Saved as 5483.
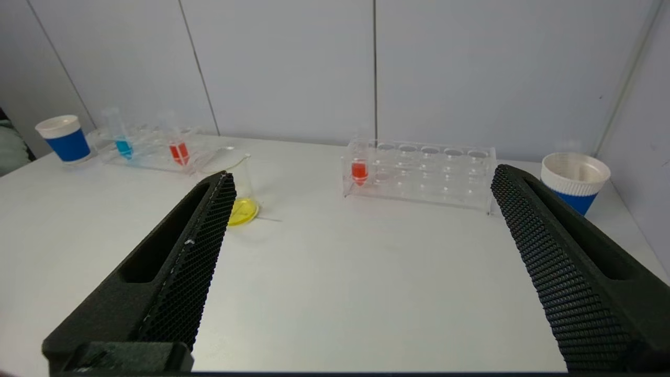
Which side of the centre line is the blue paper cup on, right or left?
Left.
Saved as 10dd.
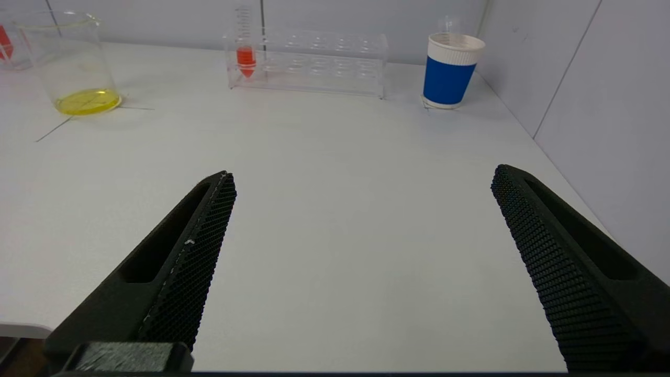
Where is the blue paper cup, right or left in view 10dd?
Right.
